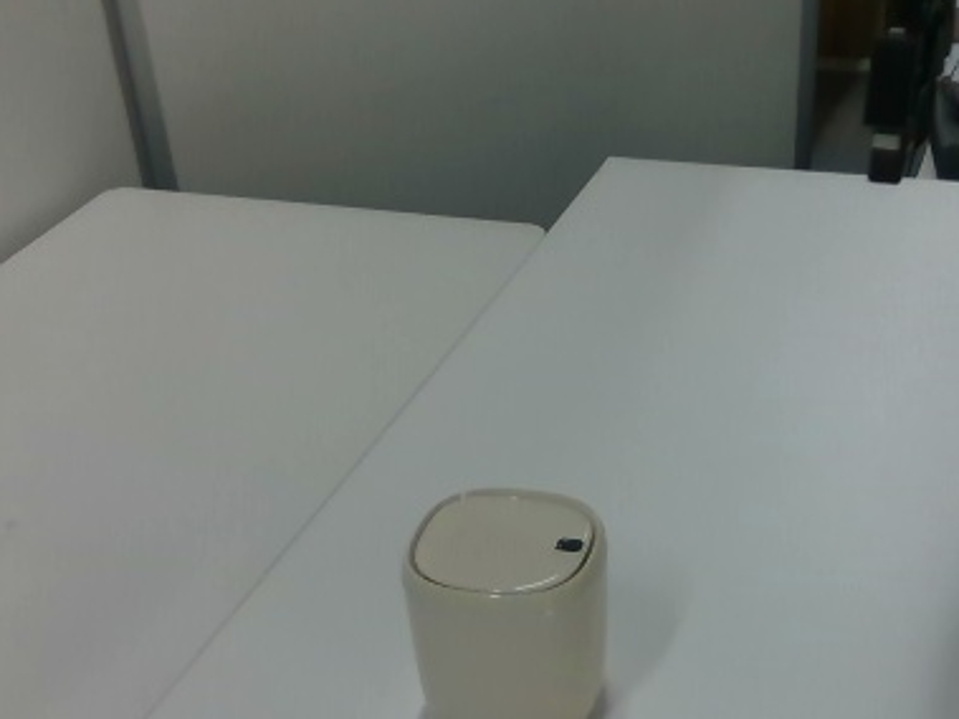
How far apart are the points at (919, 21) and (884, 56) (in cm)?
3.5
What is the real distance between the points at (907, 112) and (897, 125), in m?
0.010
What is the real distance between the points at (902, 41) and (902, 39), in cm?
0.2
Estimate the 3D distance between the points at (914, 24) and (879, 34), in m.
0.029
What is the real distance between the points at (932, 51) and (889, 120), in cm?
5.5
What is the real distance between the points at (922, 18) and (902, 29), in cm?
2.1
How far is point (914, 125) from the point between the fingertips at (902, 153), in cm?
4.3
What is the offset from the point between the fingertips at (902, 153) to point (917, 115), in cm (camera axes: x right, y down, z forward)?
1.6, -3.3, 2.4
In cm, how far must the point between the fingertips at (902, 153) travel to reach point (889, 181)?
4.9
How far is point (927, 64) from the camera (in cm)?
97.0
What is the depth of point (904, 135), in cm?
98.6
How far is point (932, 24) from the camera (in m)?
0.971
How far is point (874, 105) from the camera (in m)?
0.960
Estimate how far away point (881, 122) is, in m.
0.963
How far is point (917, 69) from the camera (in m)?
0.983
